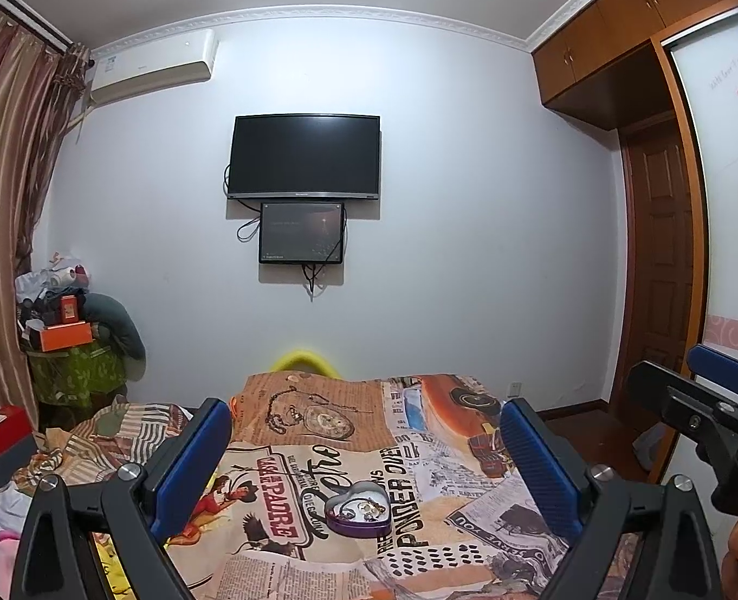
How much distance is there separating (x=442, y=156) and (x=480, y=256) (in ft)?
1.895

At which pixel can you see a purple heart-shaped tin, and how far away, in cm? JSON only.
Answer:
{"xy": [359, 513], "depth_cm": 42.2}

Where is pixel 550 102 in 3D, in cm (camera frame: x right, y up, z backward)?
(115.1, 126.4, -161.2)

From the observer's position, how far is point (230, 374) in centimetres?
160.1

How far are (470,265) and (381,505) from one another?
146.7cm

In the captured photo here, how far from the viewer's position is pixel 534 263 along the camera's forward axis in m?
1.767

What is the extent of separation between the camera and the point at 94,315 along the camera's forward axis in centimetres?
118.3

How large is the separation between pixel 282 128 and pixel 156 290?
41.41 inches

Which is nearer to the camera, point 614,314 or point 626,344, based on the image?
point 626,344

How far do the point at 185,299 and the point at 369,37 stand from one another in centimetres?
180.3

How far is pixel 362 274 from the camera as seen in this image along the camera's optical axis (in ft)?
5.391

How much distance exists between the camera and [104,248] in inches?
56.04

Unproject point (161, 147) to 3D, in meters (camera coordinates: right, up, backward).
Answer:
(-1.130, 0.843, -1.428)

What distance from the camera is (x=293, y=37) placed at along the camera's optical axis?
1453 mm

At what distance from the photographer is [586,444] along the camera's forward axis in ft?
5.053

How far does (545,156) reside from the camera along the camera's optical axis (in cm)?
171.9

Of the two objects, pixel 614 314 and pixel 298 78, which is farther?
pixel 614 314

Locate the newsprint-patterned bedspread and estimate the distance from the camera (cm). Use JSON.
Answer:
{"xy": [463, 522], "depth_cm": 39.3}
